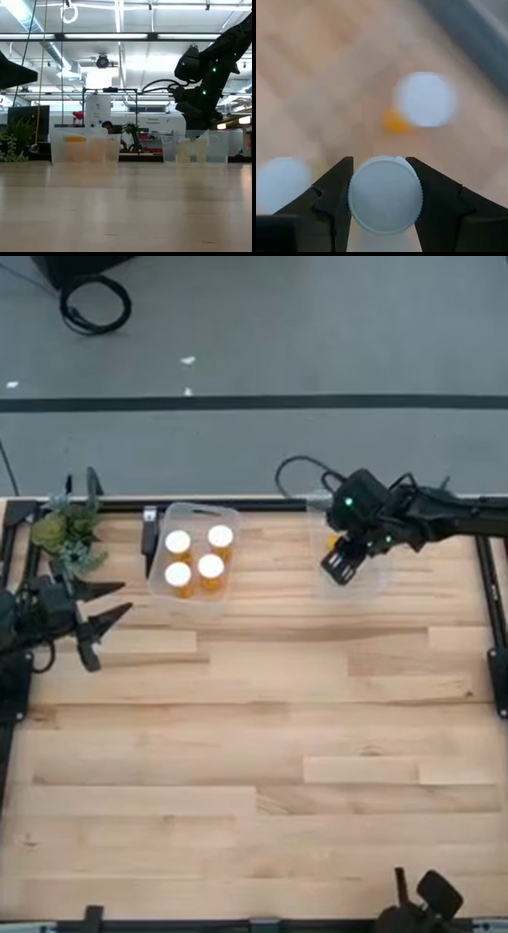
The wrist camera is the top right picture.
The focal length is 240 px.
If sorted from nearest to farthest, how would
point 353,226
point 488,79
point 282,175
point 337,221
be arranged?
point 337,221
point 282,175
point 353,226
point 488,79

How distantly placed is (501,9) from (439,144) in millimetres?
117

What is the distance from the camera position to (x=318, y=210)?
5.8 centimetres

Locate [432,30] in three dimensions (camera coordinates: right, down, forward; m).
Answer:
(0.037, -0.071, 0.177)

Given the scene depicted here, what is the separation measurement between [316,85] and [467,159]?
11.7 cm

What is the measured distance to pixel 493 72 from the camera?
177 mm

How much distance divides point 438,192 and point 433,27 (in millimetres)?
141

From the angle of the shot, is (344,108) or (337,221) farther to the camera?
(344,108)

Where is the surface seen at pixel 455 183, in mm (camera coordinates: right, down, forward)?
(24, 19, 80)

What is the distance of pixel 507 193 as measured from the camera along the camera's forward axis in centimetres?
16.8

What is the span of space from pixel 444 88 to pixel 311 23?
0.118 meters

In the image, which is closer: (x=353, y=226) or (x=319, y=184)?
(x=319, y=184)

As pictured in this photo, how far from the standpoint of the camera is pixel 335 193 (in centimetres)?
6.9

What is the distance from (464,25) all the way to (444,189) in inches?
5.67

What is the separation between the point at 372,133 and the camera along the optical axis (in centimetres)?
16.1

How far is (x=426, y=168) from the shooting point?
94 mm

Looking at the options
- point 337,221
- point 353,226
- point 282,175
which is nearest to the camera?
point 337,221

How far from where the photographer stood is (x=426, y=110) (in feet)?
0.324

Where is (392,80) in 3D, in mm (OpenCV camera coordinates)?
(7, -33, 168)

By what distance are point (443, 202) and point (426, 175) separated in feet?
0.052

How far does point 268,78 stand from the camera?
15.7 cm

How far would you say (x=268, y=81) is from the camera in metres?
0.157
